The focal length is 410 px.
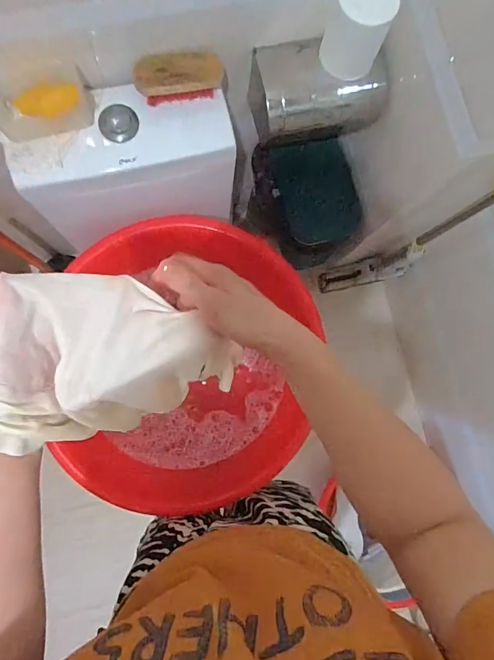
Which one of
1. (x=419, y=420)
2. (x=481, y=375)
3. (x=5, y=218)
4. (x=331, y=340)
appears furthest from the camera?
(x=331, y=340)

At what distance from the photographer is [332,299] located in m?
1.523

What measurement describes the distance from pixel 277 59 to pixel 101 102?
28.1 cm

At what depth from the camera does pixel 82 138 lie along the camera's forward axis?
0.616 meters

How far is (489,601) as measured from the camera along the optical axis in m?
0.246

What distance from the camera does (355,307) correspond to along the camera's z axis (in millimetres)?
1485

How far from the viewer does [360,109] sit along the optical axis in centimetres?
68.5

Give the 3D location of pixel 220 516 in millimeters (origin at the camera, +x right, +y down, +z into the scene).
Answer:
(-49, 342, 758)

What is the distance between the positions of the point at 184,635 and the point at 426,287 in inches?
47.54

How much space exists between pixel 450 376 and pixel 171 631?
115.3cm

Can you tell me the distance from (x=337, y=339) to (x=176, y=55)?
3.747 ft

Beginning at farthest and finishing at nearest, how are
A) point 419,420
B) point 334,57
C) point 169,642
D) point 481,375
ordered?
point 419,420, point 481,375, point 334,57, point 169,642

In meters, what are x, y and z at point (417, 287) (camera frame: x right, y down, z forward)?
(0.539, -0.133, 1.303)

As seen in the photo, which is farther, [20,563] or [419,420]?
[419,420]

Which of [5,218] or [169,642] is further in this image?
[5,218]

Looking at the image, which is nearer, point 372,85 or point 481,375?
point 372,85

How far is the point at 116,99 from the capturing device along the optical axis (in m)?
0.622

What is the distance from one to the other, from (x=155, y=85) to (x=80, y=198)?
0.679 feet

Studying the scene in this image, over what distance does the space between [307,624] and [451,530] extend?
0.460 ft

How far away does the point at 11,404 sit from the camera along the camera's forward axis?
290 millimetres

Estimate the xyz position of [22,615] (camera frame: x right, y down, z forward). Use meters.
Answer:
(-0.167, 0.212, 0.307)

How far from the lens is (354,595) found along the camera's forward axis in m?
0.290

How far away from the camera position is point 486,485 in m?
1.133
